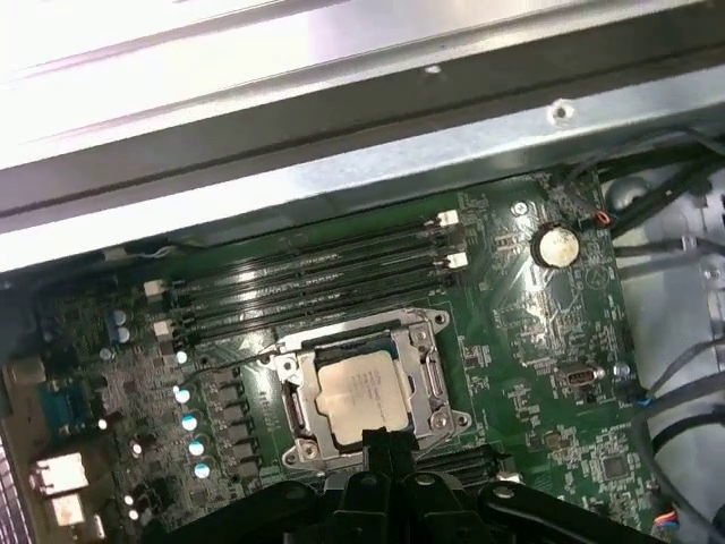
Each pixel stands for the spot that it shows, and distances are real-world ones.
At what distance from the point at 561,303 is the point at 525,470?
0.093 metres

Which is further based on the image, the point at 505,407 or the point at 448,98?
the point at 505,407

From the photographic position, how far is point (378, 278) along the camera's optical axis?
234 millimetres

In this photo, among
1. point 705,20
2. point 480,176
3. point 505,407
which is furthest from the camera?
point 505,407

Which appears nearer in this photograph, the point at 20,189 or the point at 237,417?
the point at 20,189

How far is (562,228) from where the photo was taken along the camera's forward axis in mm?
228

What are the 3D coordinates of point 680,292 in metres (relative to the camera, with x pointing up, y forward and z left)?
(-0.009, 0.249, -0.179)

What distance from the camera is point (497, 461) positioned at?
237 millimetres

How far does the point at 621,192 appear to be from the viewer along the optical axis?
24.7 centimetres

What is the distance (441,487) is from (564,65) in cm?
9.8

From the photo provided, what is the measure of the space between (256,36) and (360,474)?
0.235 metres

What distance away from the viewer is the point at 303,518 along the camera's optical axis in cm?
10.4

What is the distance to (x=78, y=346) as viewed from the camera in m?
0.240

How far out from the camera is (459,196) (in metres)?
0.233

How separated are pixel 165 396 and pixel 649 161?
0.294m

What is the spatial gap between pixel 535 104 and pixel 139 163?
2.97 inches

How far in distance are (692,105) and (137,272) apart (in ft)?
0.788

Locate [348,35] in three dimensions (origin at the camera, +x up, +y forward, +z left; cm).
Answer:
(13.4, 24.7, 0.8)

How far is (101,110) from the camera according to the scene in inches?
9.81

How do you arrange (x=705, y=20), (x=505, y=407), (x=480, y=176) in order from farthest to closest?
(x=505, y=407) > (x=480, y=176) > (x=705, y=20)

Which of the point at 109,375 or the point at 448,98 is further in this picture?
the point at 109,375

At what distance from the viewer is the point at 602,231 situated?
23.4cm

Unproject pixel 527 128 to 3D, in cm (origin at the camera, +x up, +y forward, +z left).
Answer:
(2.8, 8.4, -3.1)
